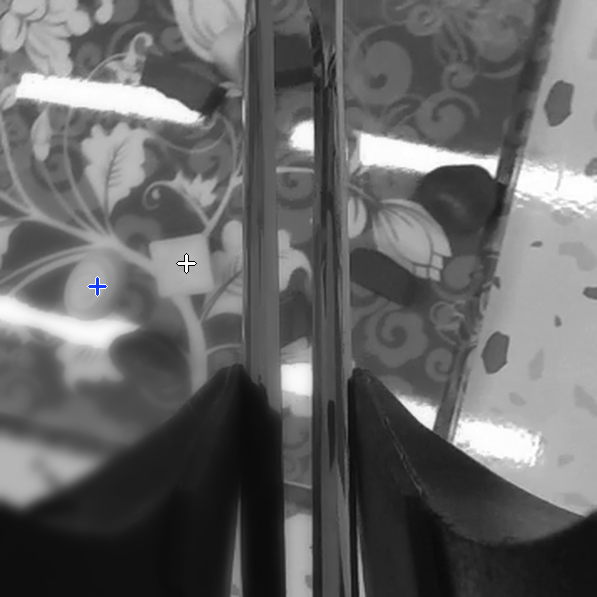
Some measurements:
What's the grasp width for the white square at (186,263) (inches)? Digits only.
1.1
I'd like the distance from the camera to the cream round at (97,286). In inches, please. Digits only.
12.5
